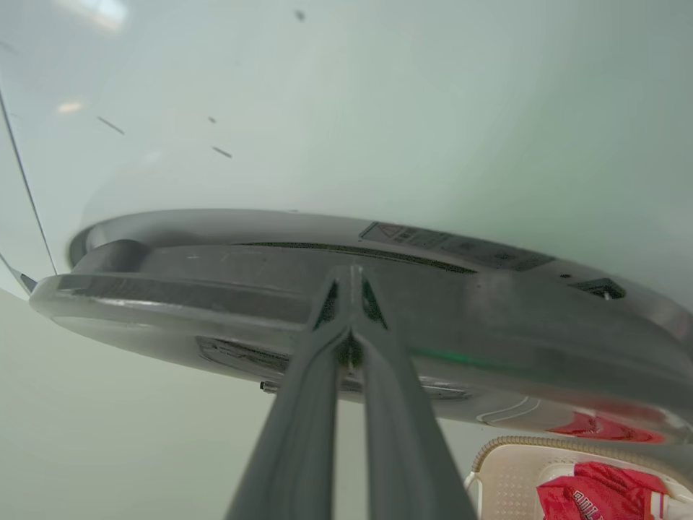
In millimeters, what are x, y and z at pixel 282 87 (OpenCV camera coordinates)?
(-17, -45, 93)

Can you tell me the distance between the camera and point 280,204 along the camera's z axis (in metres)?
0.14

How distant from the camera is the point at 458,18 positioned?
0.238ft

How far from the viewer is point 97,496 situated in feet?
1.37

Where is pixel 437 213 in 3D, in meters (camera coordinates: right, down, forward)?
(0.033, -0.017, 0.132)

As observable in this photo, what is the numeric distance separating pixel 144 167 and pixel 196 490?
485 mm

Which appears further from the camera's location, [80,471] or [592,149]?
[80,471]

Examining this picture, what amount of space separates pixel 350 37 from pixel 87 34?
0.07 meters

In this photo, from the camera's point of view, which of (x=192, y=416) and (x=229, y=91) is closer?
(x=229, y=91)

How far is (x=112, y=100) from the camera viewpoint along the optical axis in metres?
0.10

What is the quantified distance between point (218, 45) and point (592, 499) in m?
0.69

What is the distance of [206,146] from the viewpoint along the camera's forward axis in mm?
116

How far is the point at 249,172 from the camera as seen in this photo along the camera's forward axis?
126 millimetres

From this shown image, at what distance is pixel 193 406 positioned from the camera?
473 millimetres

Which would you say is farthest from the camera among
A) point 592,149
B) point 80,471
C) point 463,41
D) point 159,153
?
point 80,471

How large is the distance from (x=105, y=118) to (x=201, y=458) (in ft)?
1.59

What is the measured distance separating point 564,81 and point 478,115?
0.066ft

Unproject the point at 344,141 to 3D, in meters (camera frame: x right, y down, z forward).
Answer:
(-0.001, -0.035, 0.107)

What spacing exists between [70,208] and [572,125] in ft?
0.68

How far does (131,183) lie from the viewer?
0.14m

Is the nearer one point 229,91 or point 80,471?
point 229,91

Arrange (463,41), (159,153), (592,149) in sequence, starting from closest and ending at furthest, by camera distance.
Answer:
(463,41) → (592,149) → (159,153)

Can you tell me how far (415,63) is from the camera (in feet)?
0.27
